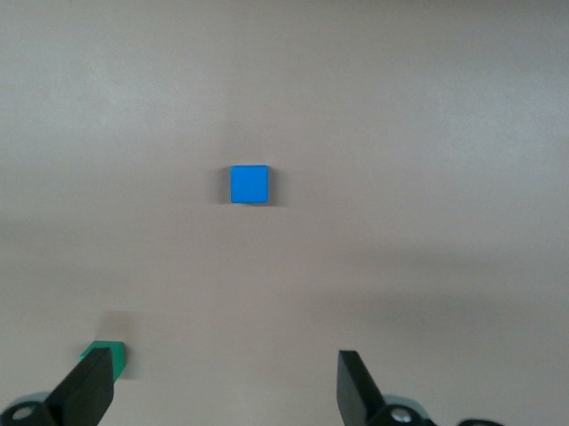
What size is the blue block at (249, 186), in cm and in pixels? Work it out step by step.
Actual span: about 5.1 cm
Endpoints: (249, 165), (249, 203)
Span in the image = 203 - 165 = 38 px
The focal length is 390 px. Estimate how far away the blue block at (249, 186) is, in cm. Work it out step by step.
Distance = focal length * actual span / span in the image = 390 * 5.1 / 38 = 52.3 cm
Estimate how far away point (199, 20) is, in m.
0.53
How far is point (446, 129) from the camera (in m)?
0.54
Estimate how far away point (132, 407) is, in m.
0.64
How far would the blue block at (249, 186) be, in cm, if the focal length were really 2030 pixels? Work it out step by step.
Distance = focal length * actual span / span in the image = 2030 * 5.1 / 38 = 272.4 cm
